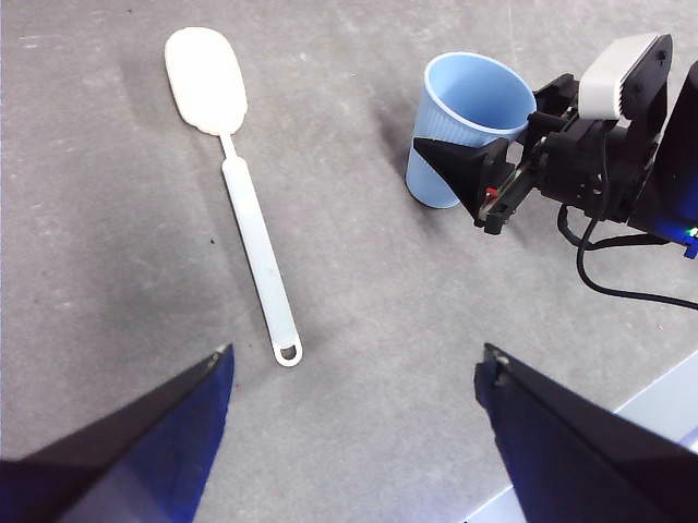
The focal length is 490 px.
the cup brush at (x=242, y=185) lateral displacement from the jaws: left 9.0 centimeters
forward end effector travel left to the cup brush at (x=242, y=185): 27.0 centimeters
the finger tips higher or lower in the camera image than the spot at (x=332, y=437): higher
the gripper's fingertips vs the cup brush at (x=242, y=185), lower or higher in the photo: lower
